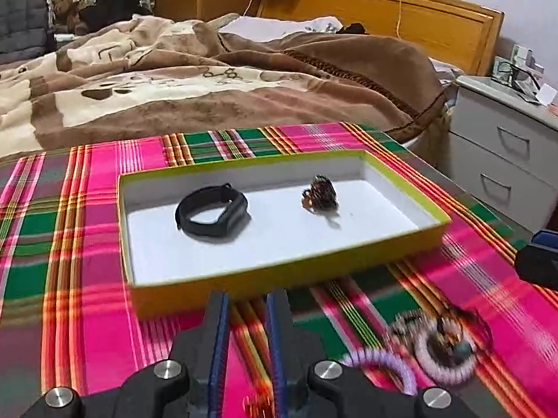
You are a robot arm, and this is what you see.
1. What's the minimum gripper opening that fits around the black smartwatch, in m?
roughly 0.065m
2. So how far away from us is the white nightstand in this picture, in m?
The camera is 0.761m from the white nightstand.
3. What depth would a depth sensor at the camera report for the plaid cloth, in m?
Estimated at 0.215m.
